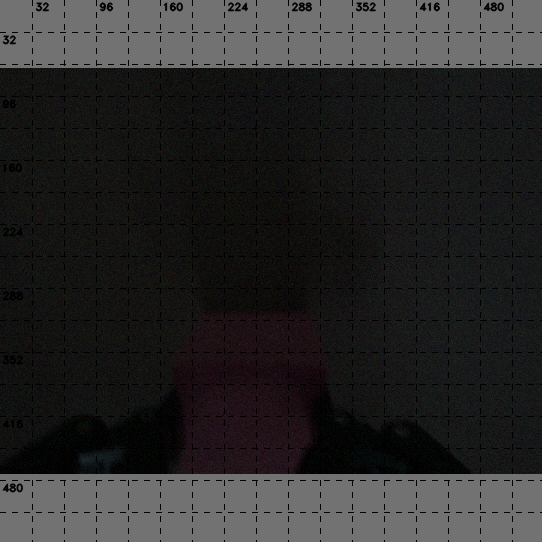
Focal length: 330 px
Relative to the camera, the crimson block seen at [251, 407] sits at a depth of 12.9 cm.
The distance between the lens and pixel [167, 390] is 24.7 cm.
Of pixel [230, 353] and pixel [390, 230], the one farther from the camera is pixel [390, 230].
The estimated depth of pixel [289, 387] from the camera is 12.7 cm.
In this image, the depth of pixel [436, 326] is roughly 17.7 cm.
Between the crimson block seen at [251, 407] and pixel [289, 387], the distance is 1.7 cm.
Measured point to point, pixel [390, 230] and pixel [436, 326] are 5.8 cm apart.
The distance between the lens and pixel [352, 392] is 20.2 cm.
